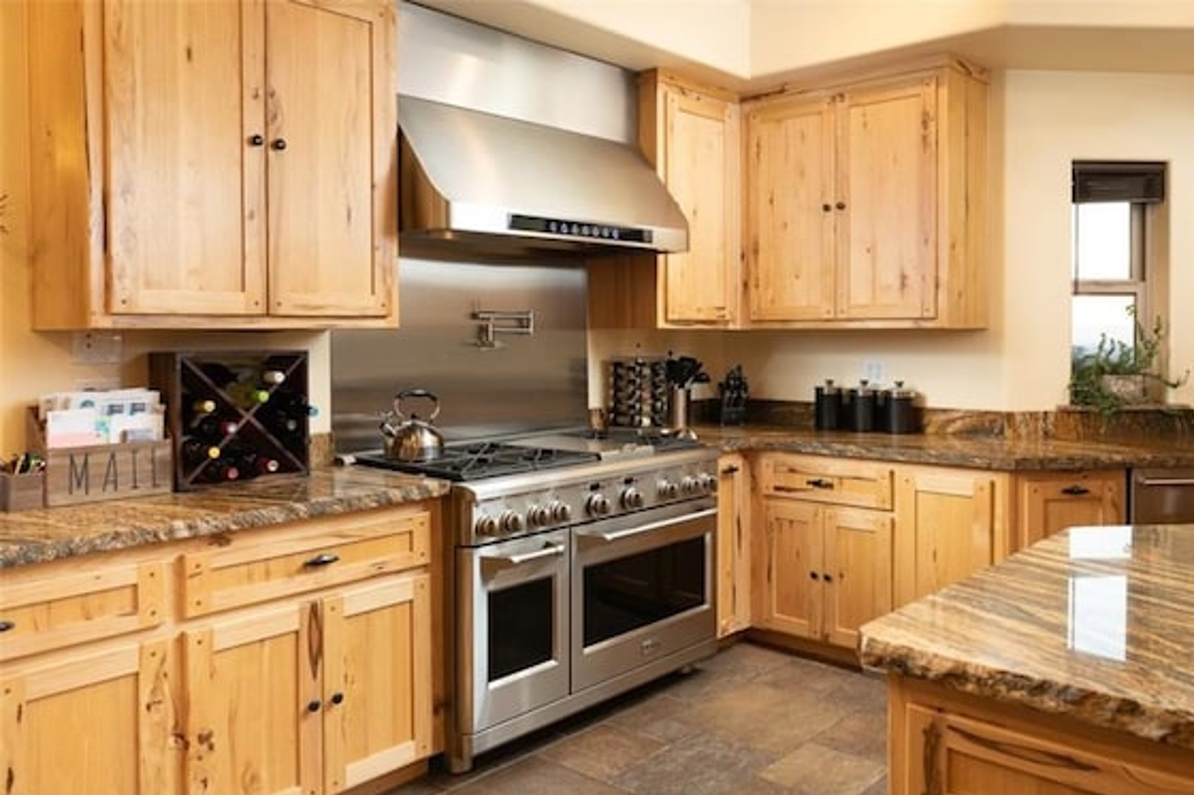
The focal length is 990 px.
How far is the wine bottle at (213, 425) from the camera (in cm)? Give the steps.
Edge pixels: (188, 428), (241, 428)
Physical size ≈ 15.6 cm
Size in pixels = 241 − 188 = 53 px
Depth = focal length × physical size ÷ size in pixels = 990 × 15.6 ÷ 53 = 291.4 cm
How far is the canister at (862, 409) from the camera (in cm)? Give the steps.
Edge pixels: (863, 380), (860, 432)
Physical size ≈ 24.2 cm
Size in pixels = √((863 − 860)² + (432 − 380)²) = 52 px
Depth = focal length × physical size ÷ size in pixels = 990 × 24.2 ÷ 52 = 460.7 cm
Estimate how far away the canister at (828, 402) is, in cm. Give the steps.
Edge pixels: (828, 379), (828, 431)
Physical size ≈ 24.3 cm
Size in pixels = 431 − 379 = 52 px
Depth = focal length × physical size ÷ size in pixels = 990 × 24.3 ÷ 52 = 462.6 cm
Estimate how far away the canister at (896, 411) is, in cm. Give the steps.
Edge pixels: (898, 381), (898, 434)
Physical size ≈ 24.2 cm
Size in pixels = 434 − 381 = 53 px
Depth = focal length × physical size ÷ size in pixels = 990 × 24.2 ÷ 53 = 452.0 cm
